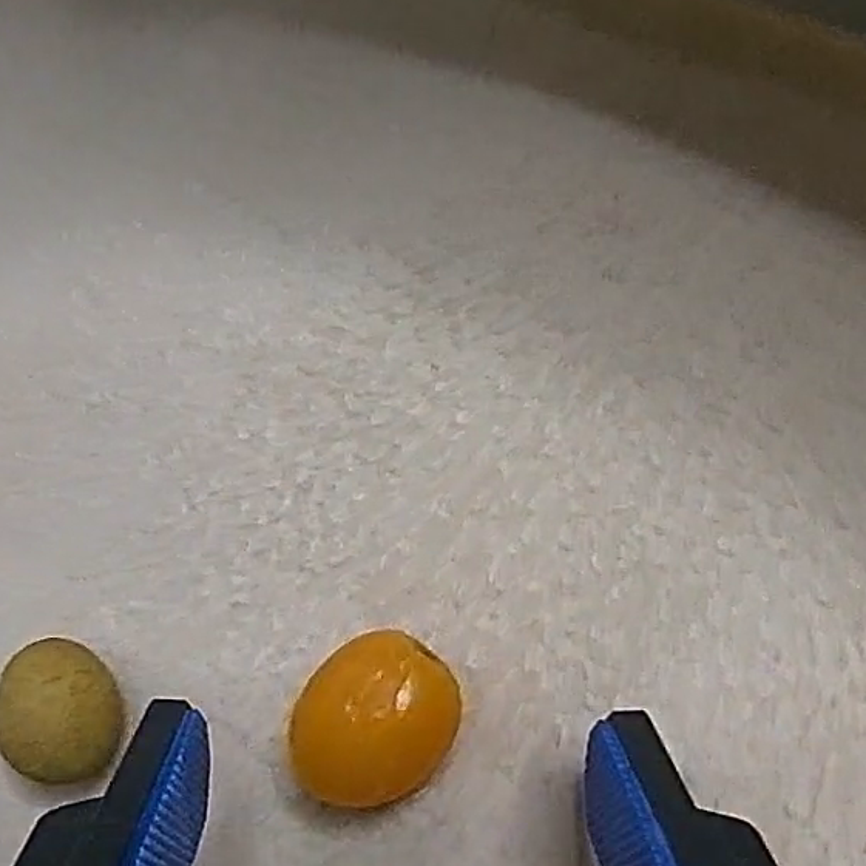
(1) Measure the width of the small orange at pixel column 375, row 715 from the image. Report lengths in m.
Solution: I'd estimate 0.023m.
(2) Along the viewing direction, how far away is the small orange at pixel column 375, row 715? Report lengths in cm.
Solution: I'd estimate 13.5cm.
